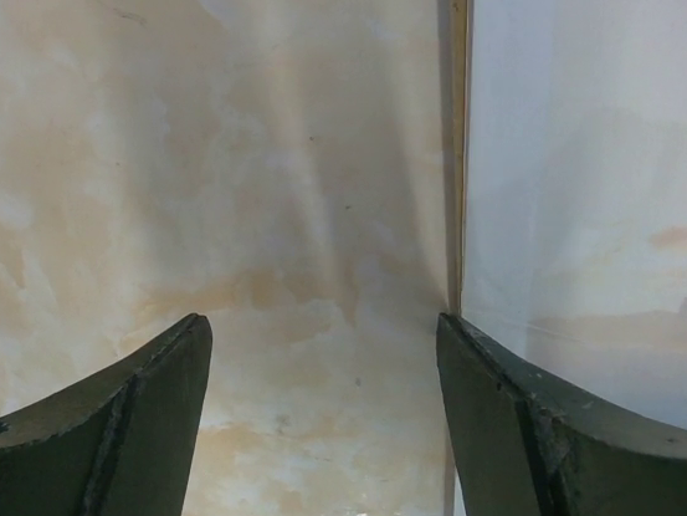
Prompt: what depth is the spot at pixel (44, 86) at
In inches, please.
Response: 5.9 in.

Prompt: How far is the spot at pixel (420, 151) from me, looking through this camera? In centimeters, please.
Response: 13.7 cm.

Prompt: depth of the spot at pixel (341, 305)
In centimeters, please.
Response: 15.5 cm.

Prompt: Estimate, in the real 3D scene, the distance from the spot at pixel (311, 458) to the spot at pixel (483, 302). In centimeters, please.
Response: 7.7 cm.

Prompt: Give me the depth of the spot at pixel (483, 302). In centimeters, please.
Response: 14.7 cm.

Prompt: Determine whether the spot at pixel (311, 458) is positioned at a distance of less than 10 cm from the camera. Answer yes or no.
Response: No.

